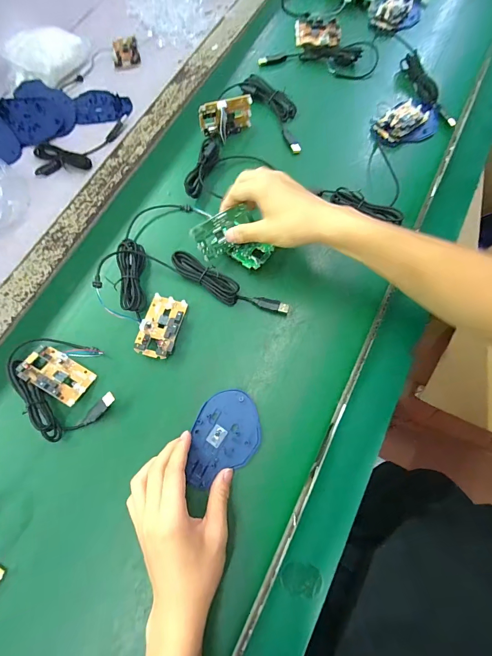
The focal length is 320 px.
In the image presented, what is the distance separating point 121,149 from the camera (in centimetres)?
50.5

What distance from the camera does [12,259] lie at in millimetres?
453

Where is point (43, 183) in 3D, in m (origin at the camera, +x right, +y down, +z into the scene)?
(-0.297, -0.212, 0.476)

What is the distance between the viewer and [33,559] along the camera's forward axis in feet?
1.12

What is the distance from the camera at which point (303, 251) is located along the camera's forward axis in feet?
1.46

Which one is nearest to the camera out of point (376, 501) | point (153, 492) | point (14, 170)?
point (153, 492)

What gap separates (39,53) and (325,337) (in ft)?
2.14

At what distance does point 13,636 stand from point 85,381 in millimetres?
258

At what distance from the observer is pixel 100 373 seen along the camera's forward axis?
1.289ft

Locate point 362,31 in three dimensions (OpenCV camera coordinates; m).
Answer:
(0.215, -0.549, 0.601)

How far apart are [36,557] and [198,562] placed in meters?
0.19

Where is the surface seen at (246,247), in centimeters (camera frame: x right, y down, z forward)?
(0.1, -10.7, 43.0)

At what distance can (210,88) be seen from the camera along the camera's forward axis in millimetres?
553

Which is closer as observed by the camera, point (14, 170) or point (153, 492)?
point (153, 492)

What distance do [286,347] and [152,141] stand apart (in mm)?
391

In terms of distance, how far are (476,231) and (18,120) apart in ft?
2.55

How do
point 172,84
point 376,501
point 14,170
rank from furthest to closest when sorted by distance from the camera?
point 172,84
point 14,170
point 376,501

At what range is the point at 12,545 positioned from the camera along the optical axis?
13.41 inches

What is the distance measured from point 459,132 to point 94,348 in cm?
63.1

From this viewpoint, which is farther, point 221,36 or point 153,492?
point 221,36

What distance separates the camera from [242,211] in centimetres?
40.6

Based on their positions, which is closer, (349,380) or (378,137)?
(349,380)

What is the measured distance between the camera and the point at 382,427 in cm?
36.5
